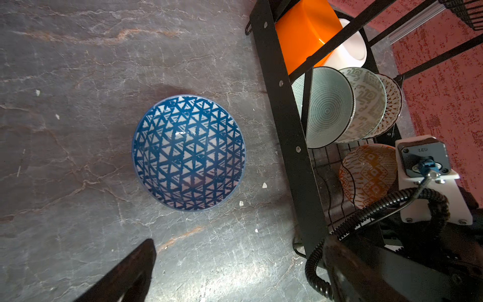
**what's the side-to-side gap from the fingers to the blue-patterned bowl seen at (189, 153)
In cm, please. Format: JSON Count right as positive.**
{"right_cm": -6.3}

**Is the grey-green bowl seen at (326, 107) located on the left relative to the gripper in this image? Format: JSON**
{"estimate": false}

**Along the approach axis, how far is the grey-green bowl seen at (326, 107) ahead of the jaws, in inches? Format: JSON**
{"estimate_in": 7.7}

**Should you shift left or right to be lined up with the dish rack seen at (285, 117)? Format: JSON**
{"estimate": "right"}

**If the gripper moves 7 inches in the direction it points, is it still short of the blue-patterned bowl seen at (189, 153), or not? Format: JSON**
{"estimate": false}

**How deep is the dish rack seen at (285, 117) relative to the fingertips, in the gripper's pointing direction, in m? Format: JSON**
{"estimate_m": 0.184}

